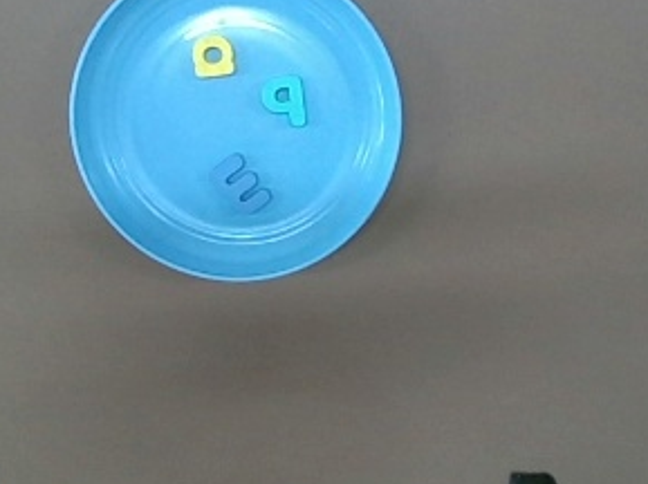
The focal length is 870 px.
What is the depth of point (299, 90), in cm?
52.9
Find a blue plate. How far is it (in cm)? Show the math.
Pixel: (236, 104)
Opposite edges: (70, 116), (400, 116)
Span in pixels = 400 - 70 = 330 px
Actual span ~ 19.6 cm
Depth = focal length * actual span / span in pixels = 870 * 19.6 / 330 = 51.7 cm
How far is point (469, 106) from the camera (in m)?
0.54
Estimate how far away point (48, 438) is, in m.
0.58
